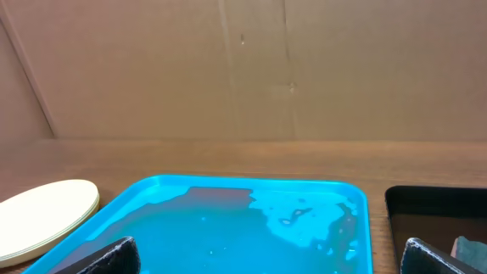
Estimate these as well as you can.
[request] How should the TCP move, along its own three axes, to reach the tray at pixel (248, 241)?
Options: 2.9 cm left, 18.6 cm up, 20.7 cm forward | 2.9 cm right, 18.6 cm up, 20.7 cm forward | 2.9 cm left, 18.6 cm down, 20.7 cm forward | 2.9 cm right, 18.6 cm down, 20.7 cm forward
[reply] 2.9 cm left, 18.6 cm down, 20.7 cm forward
